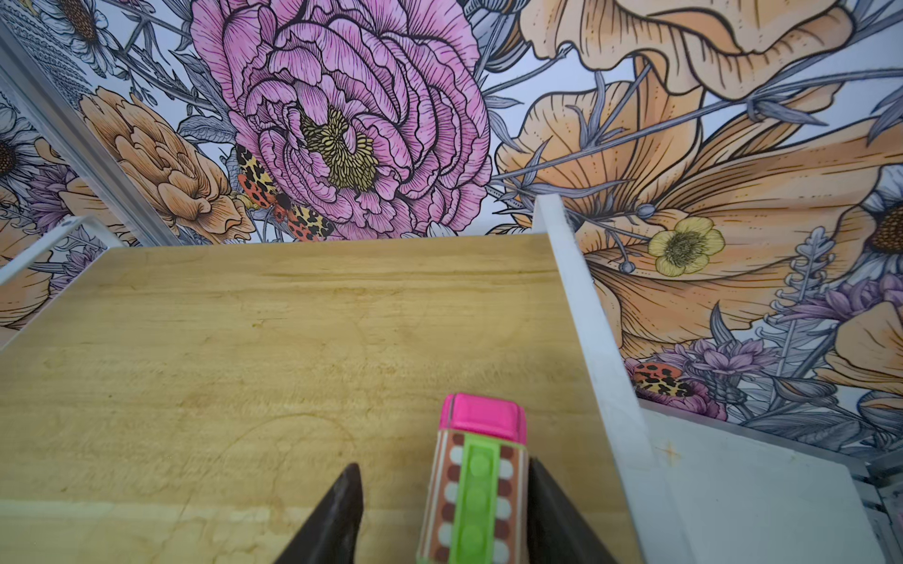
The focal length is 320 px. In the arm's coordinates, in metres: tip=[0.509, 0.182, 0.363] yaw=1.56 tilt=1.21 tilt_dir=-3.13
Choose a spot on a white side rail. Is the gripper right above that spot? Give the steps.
White side rail: at (586, 317)
Where the gripper would land: (439, 478)
Error right in the image: about 0.056 m
Error up in the image: about 0.048 m
Image right, in the arm's axes = (cos(yaw), sin(yaw)) = (cos(1.56), sin(1.56)) = (0.011, 1.000)
Image up, in the arm's axes = (-sin(yaw), cos(yaw)) = (-1.000, 0.011)
Move = error right * image right + error up * image up = 0.056 * (0.011, 1.000) + 0.048 * (-1.000, 0.011) = (-0.047, 0.057) m
New position = tip + move = (0.509, 0.182) + (-0.047, 0.057) = (0.462, 0.239) m
Length of the move = sqrt((-0.047)^2 + 0.057^2) = 0.074 m
Lined up (within 0.02 m)? 0.074 >= 0.02, so no
